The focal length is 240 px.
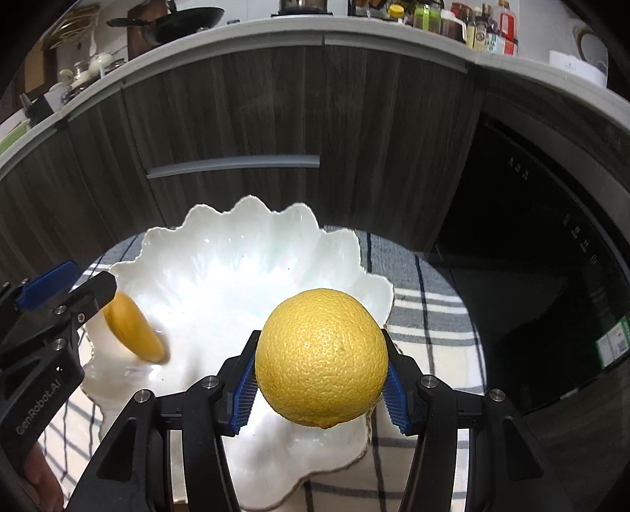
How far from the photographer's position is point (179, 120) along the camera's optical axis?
1.640ft

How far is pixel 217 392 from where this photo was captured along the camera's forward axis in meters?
0.067

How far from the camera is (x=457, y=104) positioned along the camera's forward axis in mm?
438

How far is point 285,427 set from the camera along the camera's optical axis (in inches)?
6.45

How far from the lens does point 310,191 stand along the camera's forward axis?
69.1cm

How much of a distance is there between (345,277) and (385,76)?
0.520 meters

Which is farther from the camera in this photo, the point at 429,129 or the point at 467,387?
the point at 429,129

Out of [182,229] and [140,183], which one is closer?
[182,229]

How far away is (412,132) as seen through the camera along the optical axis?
0.526 meters

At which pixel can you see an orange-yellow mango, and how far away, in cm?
[134,331], 15.8 cm

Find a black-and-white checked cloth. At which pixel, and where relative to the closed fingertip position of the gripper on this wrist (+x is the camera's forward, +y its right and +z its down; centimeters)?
(433, 299), offset (12.8, 13.1, -0.3)

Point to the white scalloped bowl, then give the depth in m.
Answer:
(236, 268), 0.264 m

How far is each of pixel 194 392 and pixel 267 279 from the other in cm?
19.7

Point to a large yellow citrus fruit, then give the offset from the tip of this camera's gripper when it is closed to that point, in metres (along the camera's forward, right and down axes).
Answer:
(321, 315), offset (-0.046, 0.000, -0.021)

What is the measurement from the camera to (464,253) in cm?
58.2

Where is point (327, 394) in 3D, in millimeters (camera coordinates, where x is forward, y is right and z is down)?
(70, 3, 39)

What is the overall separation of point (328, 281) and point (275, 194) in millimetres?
546

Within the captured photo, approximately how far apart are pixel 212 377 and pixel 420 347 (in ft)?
0.679

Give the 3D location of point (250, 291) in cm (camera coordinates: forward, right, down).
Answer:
(25.4, -7.4, 2.2)

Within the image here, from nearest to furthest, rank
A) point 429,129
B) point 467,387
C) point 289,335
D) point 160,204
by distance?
point 289,335
point 467,387
point 429,129
point 160,204

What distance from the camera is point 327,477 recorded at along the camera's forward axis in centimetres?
14.4
